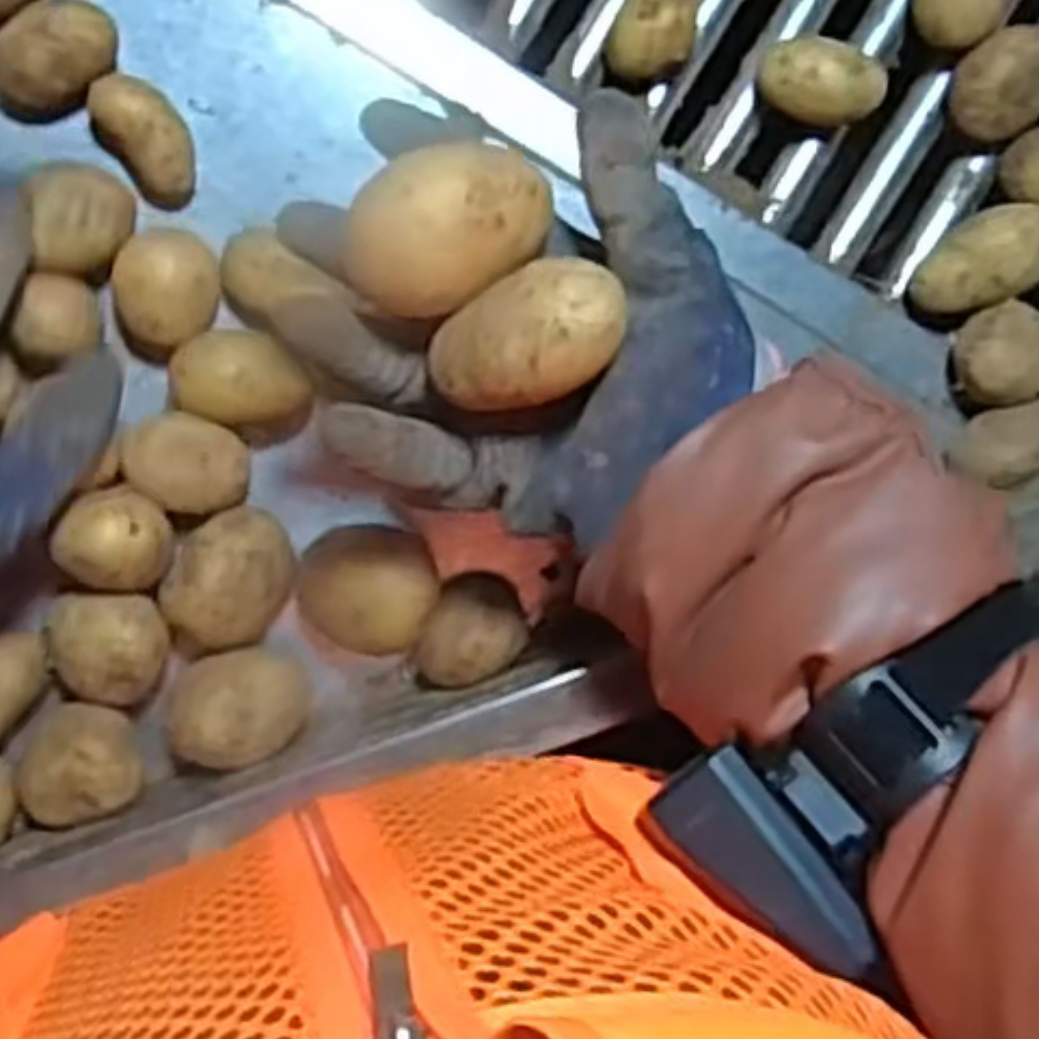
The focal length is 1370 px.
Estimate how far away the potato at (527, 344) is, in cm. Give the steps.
Endpoints: (438, 396), (621, 283)
Real span ≈ 6.1 cm
Span in the image = √((621 - 438)² + (396 - 283)²) = 215 px
Distance = focal length · real span / span in the image = 1370 · 6.1 / 215 = 38.9 cm
